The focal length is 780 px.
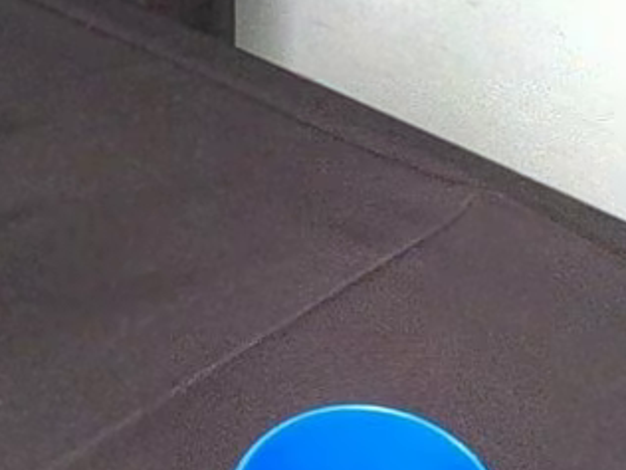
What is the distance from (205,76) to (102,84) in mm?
68

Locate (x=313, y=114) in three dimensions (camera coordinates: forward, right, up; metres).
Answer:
(0.499, 0.001, 0.075)

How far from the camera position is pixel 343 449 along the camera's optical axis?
172 mm

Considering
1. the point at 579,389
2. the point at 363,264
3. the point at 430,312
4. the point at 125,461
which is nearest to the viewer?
the point at 125,461

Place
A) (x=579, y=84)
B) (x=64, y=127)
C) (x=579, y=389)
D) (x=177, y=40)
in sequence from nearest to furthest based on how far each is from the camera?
(x=579, y=389), (x=64, y=127), (x=177, y=40), (x=579, y=84)

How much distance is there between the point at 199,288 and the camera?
0.344 metres

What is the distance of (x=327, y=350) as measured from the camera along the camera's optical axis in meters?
0.316

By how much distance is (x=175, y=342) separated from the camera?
1.030 feet

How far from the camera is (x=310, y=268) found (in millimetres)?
363

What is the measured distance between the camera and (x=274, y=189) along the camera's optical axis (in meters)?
0.419

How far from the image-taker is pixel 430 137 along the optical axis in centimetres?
48.1

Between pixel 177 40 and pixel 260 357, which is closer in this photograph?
pixel 260 357

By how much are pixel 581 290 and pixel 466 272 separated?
0.053 m

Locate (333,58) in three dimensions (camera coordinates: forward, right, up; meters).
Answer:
(0.889, 0.023, 0.194)

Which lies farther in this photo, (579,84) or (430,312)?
(579,84)

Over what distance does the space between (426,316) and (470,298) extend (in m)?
0.026

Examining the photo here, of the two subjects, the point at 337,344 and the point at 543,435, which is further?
the point at 337,344

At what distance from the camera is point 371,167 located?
1.462 ft

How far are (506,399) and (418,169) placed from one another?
7.06 inches

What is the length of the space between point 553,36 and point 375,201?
360 mm

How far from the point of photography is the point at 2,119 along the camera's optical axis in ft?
1.534

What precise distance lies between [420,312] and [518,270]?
61 mm

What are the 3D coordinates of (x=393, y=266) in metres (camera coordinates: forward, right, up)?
(0.368, 0.038, -0.015)
